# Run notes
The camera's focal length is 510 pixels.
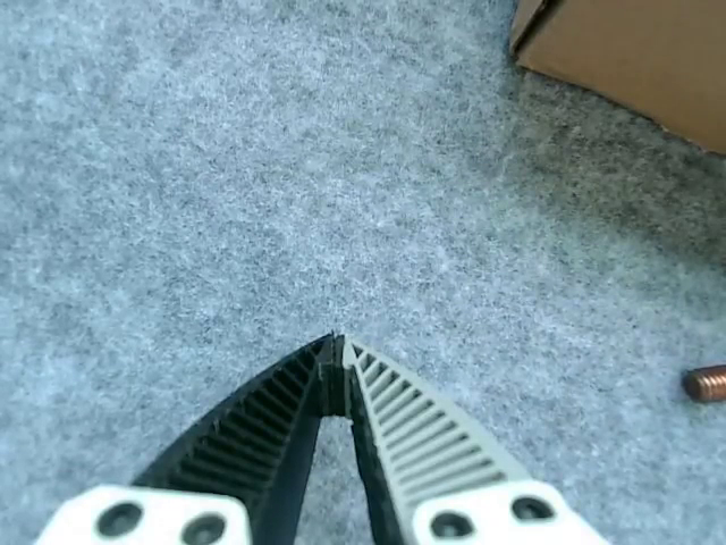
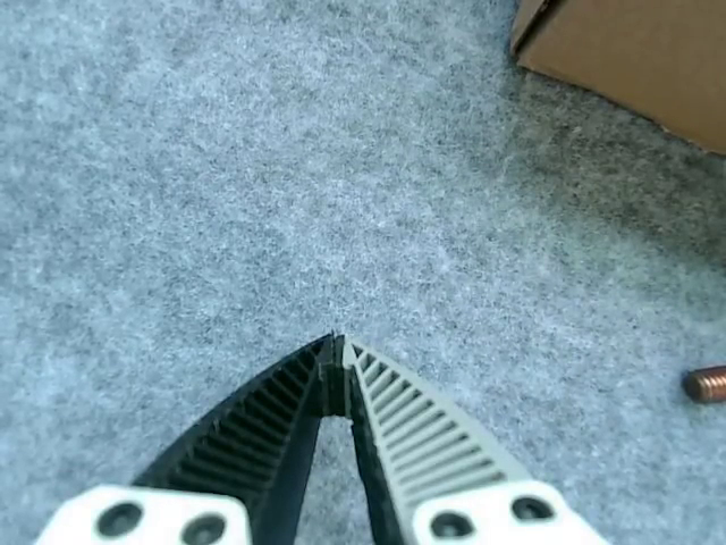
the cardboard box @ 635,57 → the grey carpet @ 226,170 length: 11 centimetres.
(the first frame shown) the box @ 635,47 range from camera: 12 centimetres.
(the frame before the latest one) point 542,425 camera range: 14 centimetres.
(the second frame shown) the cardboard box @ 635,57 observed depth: 13 centimetres.
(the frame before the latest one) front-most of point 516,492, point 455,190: Point 516,492.
